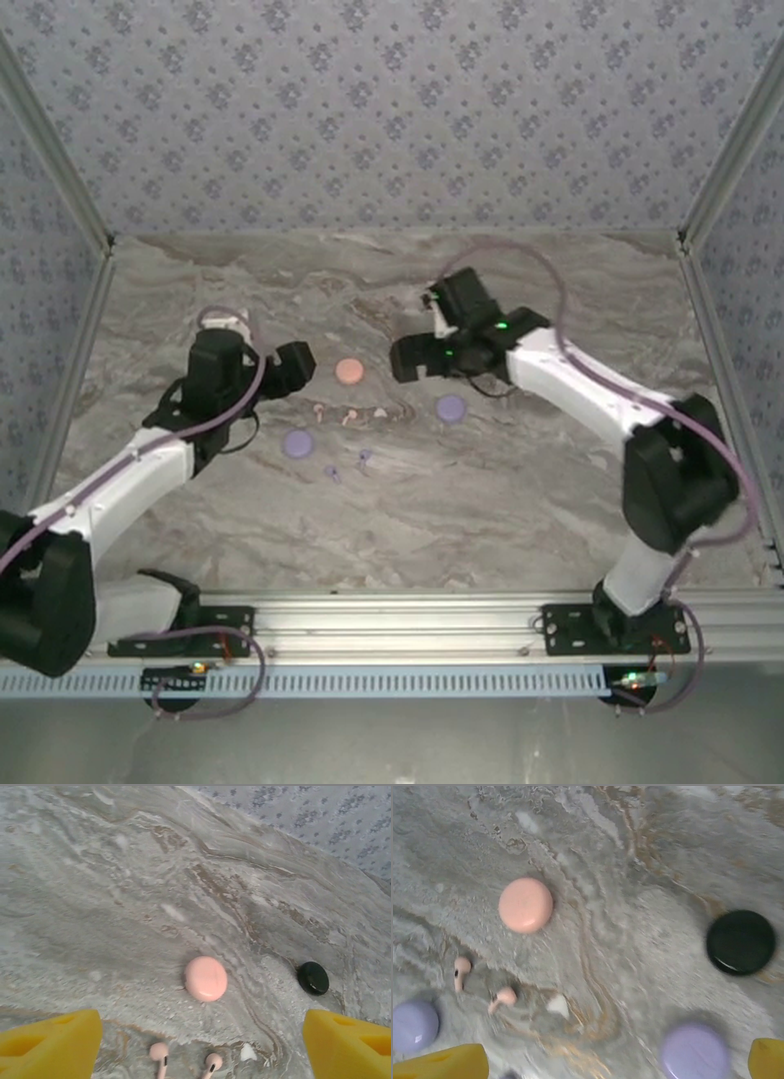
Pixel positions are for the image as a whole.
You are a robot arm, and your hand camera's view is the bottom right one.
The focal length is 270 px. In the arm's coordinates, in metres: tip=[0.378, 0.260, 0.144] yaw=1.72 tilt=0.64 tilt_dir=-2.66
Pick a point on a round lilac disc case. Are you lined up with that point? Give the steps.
Round lilac disc case: pixel (694, 1056)
Where the gripper would land if it went straight down: (654, 1020)
Gap right in the image ≈ 0.029 m
Gap up in the image ≈ -0.023 m
Image right, in the arm's axes = (cos(yaw), sin(yaw)) = (cos(1.72), sin(1.72)) = (-0.149, 0.989)
Image up, in the arm's axes = (-sin(yaw), cos(yaw)) = (-0.989, -0.149)
Move = gap right × image right + gap up × image up = 0.029 × (-0.149, 0.989) + (-0.023) × (-0.989, -0.149) = (0.018, 0.032) m
Goal = tip + move = (0.378, 0.260) + (0.018, 0.032) = (0.396, 0.292) m
Length of the move = √(0.018² + 0.032²) = 0.037 m
Lined up (within 0.02 m)? 0.037 ≥ 0.02, so no
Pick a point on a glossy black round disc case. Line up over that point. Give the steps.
Glossy black round disc case: pixel (740, 942)
Where the gripper would land if it went straight down: (654, 1020)
Gap right in the image ≈ 0.065 m
Gap up in the image ≈ 0.056 m
Image right, in the arm's axes = (cos(yaw), sin(yaw)) = (cos(1.72), sin(1.72)) = (-0.149, 0.989)
Image up, in the arm's axes = (-sin(yaw), cos(yaw)) = (-0.989, -0.149)
Move = gap right × image right + gap up × image up = 0.065 × (-0.149, 0.989) + 0.056 × (-0.989, -0.149) = (-0.065, 0.056) m
Goal = tip + move = (0.378, 0.260) + (-0.065, 0.056) = (0.313, 0.316) m
Length of the move = √((-0.065)² + 0.056²) = 0.086 m
Lined up already (within 0.02 m)? 0.086 ≥ 0.02, so no
